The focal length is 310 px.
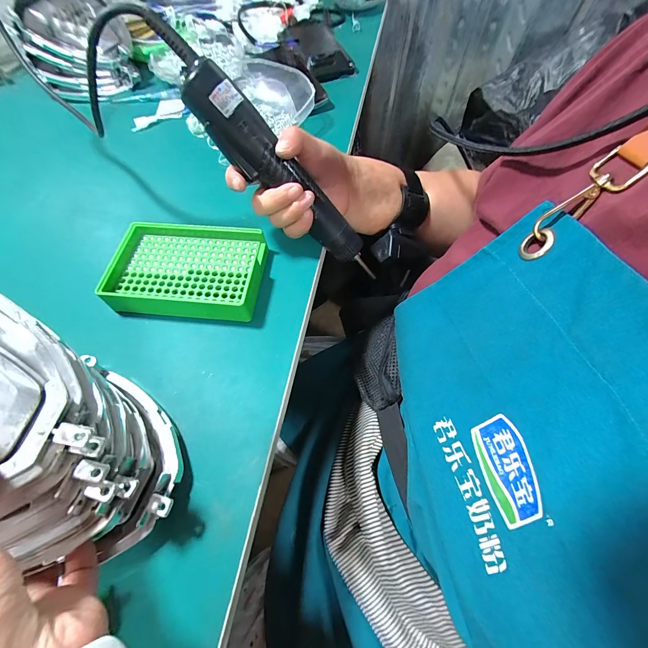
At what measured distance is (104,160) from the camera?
16.11 inches

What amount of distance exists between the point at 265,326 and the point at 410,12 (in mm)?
898

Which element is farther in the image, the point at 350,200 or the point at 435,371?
the point at 350,200

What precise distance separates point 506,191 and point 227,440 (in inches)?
11.34

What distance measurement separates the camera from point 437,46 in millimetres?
771

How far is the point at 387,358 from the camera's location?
0.341m

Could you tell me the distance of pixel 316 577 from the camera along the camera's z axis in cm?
35.0

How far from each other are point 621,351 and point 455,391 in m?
0.101

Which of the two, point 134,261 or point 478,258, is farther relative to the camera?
point 134,261

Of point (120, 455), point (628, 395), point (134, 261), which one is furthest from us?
point (134, 261)

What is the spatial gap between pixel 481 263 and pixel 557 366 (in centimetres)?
9.0

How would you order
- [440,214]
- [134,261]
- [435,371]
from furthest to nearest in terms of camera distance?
[440,214] → [134,261] → [435,371]

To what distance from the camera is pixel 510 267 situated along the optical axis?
0.209 metres

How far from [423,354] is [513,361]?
7.1cm

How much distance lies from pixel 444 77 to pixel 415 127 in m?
0.135

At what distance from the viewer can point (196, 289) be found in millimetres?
289

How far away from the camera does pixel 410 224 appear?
0.352 metres

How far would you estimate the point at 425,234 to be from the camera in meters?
0.373

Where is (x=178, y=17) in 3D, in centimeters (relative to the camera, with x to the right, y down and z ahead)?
(-24.6, -51.7, 51.7)

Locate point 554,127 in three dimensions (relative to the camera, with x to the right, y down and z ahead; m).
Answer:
(0.157, -0.134, 0.208)

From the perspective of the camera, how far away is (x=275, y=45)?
515mm

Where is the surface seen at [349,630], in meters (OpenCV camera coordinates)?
(0.027, 0.322, 0.322)
